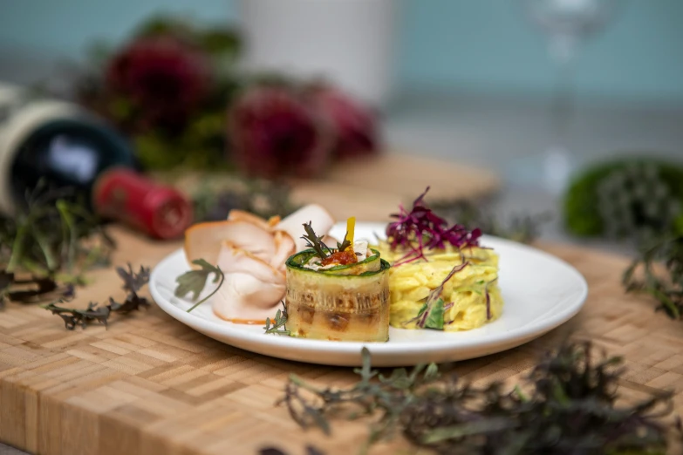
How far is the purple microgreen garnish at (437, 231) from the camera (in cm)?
97.1
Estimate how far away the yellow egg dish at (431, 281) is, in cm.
94.3
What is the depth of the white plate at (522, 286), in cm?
93.9
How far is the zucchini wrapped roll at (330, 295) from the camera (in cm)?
89.7
